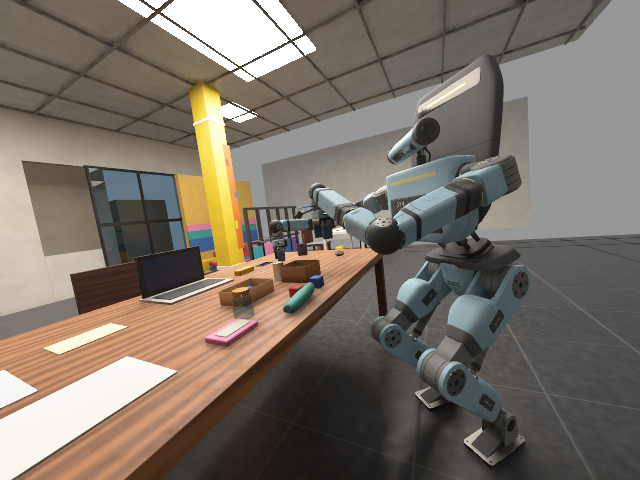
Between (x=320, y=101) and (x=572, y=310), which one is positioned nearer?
(x=572, y=310)

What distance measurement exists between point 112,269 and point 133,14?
121.65 inches

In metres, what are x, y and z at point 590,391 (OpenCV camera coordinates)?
(1.398, 0.783, 1.236)

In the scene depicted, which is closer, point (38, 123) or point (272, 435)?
point (272, 435)

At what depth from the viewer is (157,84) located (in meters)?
4.185

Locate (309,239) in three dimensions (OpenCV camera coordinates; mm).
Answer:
(-240, -11, 5472)

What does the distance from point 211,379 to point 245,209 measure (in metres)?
4.347

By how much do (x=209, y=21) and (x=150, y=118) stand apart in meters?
3.399

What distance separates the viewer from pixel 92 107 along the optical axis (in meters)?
4.551

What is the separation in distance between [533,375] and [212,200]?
15.449 feet

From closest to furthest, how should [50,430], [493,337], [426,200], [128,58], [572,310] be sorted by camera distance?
[50,430] → [426,200] → [493,337] → [572,310] → [128,58]

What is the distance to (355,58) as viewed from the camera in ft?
13.506

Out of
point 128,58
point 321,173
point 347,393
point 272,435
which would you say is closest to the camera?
point 272,435

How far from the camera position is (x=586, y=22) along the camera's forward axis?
12.789 ft

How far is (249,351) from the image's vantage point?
2.010 feet

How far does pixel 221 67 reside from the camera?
3.938 m

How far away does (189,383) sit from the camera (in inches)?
20.18

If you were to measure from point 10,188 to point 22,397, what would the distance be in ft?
20.455

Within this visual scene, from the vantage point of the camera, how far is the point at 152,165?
6.407m

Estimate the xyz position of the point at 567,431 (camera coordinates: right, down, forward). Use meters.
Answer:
(1.085, 0.840, 1.048)

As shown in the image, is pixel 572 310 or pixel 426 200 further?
pixel 572 310

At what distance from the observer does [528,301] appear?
7.617 feet

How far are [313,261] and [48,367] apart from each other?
1.000m
